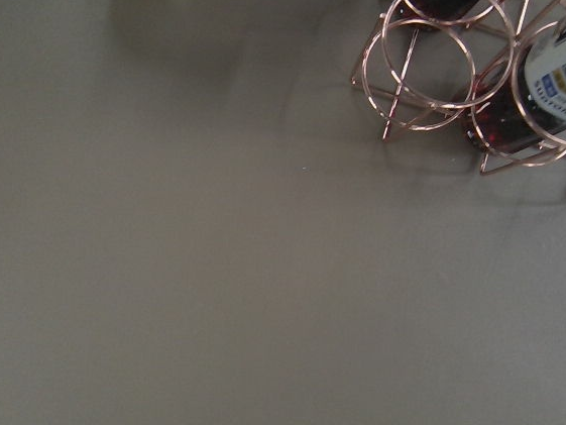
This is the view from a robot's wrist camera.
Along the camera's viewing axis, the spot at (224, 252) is 40.9 cm out.
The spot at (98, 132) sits 41.0 cm from the camera.
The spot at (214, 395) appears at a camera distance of 39.6 cm.
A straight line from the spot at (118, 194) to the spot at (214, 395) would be 19.0 cm long.
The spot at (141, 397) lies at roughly 39.1 cm from the camera.
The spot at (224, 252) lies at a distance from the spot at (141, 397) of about 13.7 cm.
